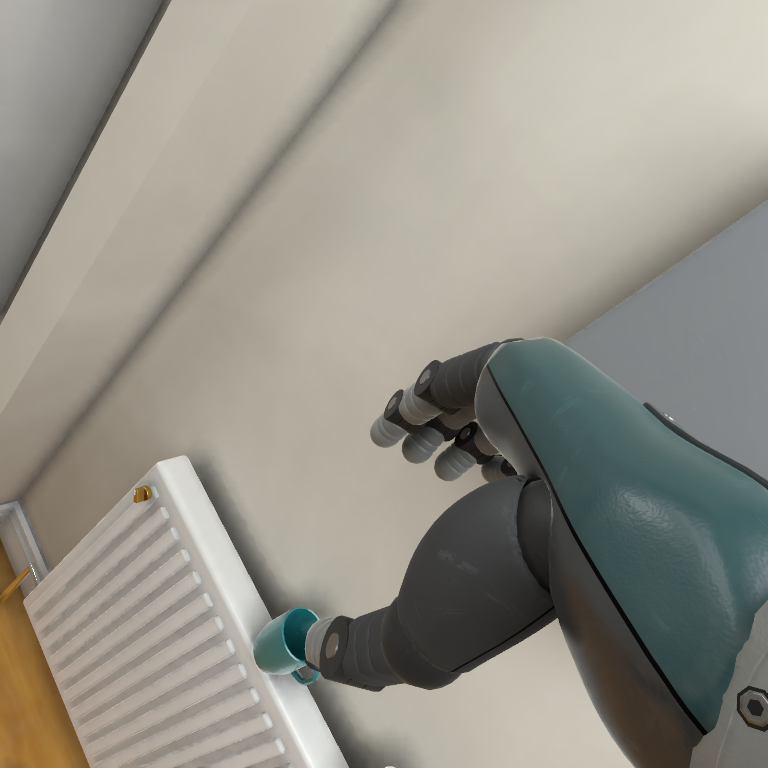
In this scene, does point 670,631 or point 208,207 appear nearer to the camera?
point 670,631

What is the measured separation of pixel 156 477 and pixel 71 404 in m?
0.320

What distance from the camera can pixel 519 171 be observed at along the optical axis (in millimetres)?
508

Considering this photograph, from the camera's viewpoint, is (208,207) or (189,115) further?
(208,207)

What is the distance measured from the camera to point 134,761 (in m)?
0.836

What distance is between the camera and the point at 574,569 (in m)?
0.078

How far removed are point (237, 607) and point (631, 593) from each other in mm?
713

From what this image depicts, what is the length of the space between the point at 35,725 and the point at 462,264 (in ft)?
4.141

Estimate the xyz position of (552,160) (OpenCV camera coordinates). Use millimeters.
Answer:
(168, -223, 491)

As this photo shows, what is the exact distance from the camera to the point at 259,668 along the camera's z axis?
25.88 inches

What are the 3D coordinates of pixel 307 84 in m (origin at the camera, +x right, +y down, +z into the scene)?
(-0.092, -0.358, 0.588)

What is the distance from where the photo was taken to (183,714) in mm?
752

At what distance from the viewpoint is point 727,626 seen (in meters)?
0.061

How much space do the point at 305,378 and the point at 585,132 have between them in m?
0.433

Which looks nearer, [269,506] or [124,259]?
[124,259]

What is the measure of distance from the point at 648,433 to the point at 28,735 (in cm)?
139.3

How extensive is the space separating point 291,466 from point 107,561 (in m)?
0.377

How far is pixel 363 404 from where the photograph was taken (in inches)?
24.90

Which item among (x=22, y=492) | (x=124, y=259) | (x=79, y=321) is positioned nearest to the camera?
(x=124, y=259)

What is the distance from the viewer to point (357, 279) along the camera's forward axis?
0.618 metres

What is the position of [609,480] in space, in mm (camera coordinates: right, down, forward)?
(37, 16, 82)

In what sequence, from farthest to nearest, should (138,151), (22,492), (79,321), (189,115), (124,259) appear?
(22,492)
(79,321)
(124,259)
(138,151)
(189,115)

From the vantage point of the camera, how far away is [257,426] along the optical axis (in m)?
0.731
